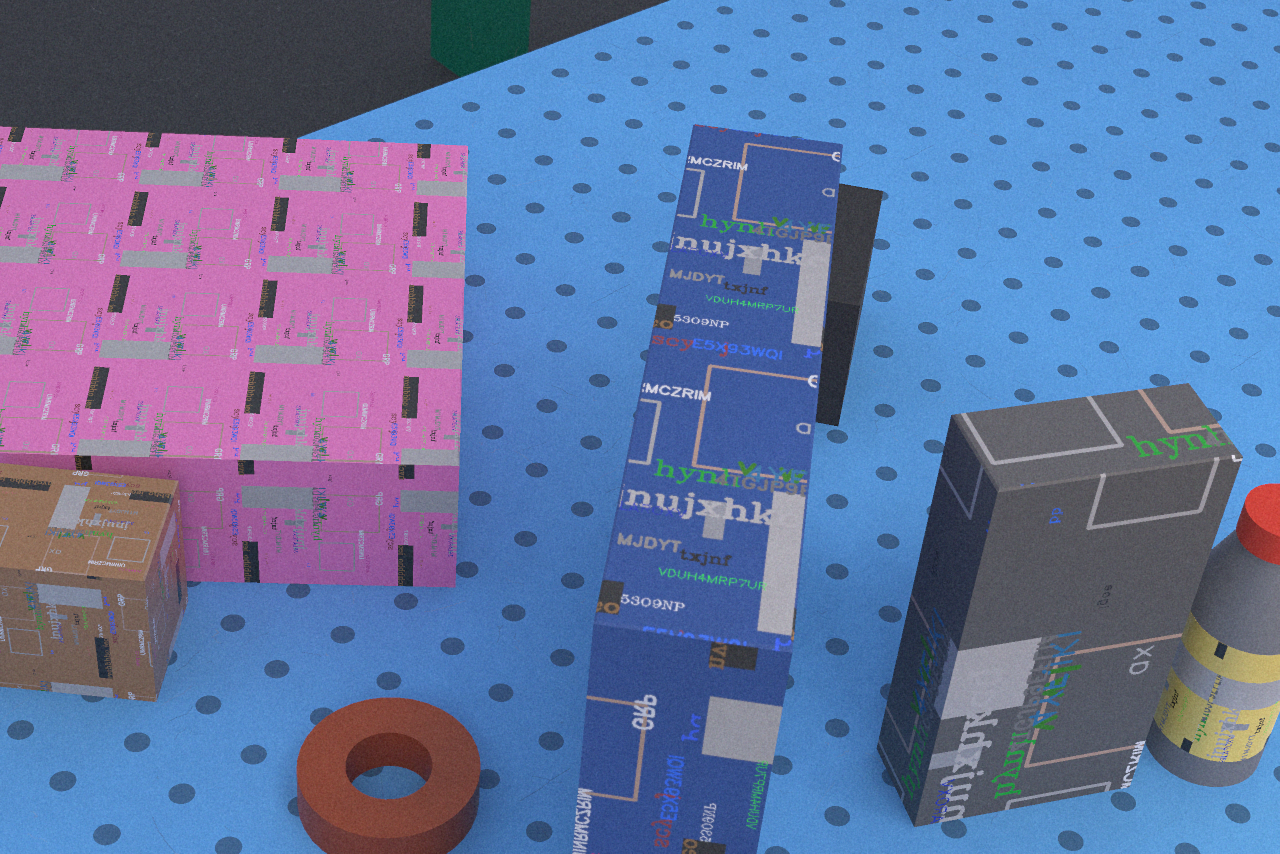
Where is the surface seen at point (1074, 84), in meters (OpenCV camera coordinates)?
(0.250, -0.197, 1.247)

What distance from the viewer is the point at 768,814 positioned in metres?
0.820

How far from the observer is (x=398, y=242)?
962 mm

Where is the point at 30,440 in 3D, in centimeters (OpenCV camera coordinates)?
(-23.7, 0.5, 84.4)

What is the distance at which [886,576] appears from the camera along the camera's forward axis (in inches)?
36.37

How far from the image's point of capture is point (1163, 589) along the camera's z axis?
76.8 cm

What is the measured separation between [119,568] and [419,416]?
139 mm

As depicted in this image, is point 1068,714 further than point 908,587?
No

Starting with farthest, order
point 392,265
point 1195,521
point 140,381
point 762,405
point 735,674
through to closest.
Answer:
point 392,265
point 140,381
point 1195,521
point 762,405
point 735,674

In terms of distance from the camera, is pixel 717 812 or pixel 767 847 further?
pixel 767 847

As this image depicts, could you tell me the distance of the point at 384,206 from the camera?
3.223 ft

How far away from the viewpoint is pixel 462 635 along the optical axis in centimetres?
87.8

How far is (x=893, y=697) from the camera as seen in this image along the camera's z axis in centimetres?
82.3

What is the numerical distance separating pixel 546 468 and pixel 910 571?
6.54 inches

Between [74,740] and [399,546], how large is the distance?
14.9 centimetres

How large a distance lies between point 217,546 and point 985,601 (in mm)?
319

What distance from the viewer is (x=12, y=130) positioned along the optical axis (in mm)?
1005

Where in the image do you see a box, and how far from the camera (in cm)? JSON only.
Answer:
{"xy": [712, 508], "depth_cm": 65.0}
